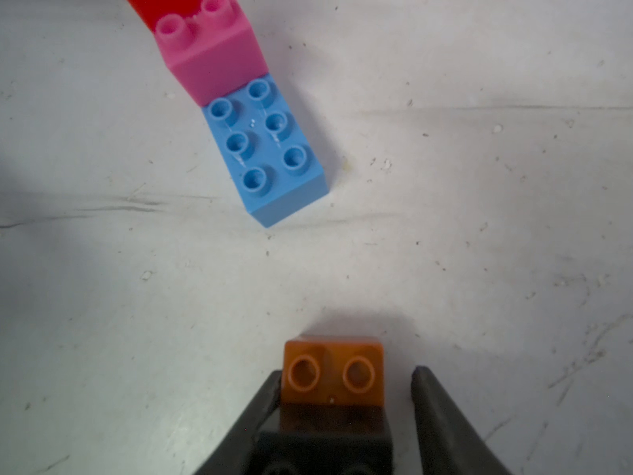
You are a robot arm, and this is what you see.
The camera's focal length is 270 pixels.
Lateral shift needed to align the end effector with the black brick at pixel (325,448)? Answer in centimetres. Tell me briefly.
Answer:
My estimate is 0.6 cm left.
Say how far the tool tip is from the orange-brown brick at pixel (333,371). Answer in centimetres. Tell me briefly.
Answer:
I estimate 1.9 cm.
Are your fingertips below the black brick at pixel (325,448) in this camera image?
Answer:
No.
